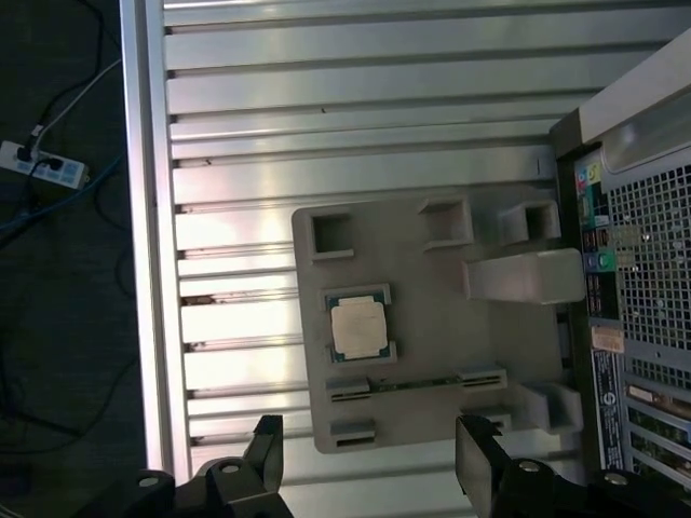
How far into the scene is the grey holder near column 432, row 325, counting from the camera? Tell me briefly.
Answer:
36.2 cm from the camera.
Along the viewing direction, how far away is the cpu near column 356, row 327? Tell me briefly.
Answer:
34.6 cm from the camera.
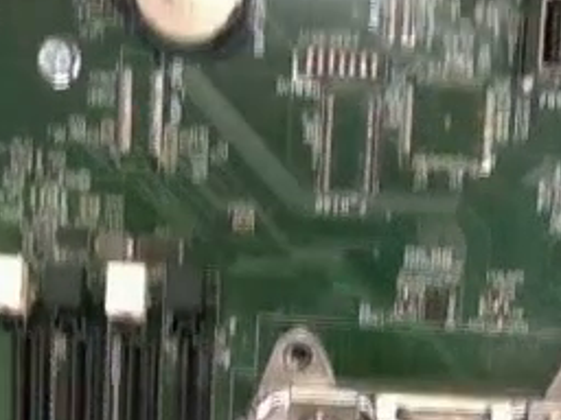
How far into the scene is the surface at column 90, row 169, counting from the camera? Tell me briefly.
Answer:
16.9 cm from the camera.
Along the viewing direction, how far away is the surface at column 167, row 283? Tell me briefly.
Answer:
15.1 cm from the camera.
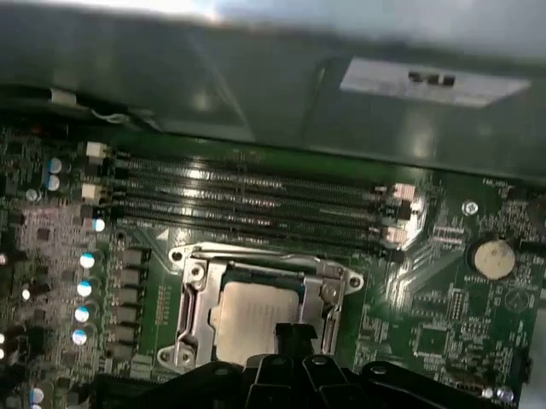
How far into the scene is the motherboard near column 444, row 316, counting from the camera? Tell me briefly.
Answer:
17.7 cm from the camera.
Along the viewing direction, how far away is the cpu near column 252, row 319? Tell me briefly.
Answer:
17.3 cm from the camera.
